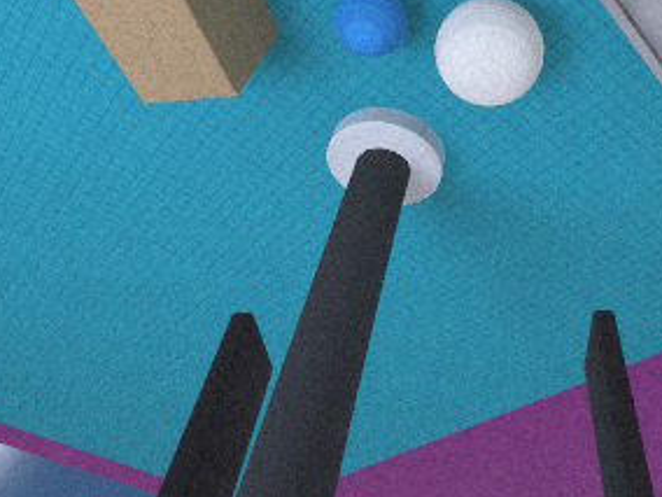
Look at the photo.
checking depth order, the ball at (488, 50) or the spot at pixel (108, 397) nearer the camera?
ball at (488, 50)

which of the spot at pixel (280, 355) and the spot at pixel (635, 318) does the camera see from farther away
spot at pixel (280, 355)

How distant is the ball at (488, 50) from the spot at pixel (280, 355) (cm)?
55.1

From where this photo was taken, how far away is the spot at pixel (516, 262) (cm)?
53.4

